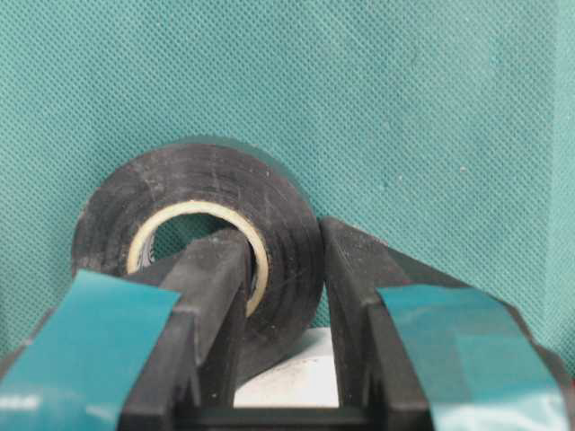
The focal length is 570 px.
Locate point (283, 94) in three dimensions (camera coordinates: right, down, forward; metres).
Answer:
(0.000, -0.034, 0.161)

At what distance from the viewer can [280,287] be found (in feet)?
0.48

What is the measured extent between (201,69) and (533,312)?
0.12 metres

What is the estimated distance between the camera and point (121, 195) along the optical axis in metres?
0.14

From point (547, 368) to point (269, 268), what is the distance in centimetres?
7.9

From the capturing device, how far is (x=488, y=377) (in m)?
0.07

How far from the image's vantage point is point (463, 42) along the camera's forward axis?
15.7 cm

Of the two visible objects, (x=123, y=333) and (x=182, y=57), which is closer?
(x=123, y=333)

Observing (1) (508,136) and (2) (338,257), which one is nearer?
(2) (338,257)

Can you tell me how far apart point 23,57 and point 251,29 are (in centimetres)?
6.4

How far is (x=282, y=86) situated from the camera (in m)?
0.16

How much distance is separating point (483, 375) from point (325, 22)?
11.1 cm

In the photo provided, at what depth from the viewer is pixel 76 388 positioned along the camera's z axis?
0.07 m

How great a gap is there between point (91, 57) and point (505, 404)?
0.14 m

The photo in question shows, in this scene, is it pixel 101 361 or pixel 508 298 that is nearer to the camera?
pixel 101 361

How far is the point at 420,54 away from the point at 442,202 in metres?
0.04

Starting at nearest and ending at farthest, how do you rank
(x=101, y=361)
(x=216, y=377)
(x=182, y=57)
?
(x=101, y=361) < (x=216, y=377) < (x=182, y=57)

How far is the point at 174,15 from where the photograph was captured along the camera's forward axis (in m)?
0.16

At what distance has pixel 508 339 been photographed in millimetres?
86

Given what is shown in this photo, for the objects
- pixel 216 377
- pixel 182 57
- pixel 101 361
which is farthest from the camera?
pixel 182 57

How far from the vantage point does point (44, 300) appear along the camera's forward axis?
0.17 m

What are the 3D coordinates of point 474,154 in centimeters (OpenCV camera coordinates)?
(5.4, -1.7, 16.4)

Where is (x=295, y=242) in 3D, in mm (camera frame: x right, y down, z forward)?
(3, 7, 143)
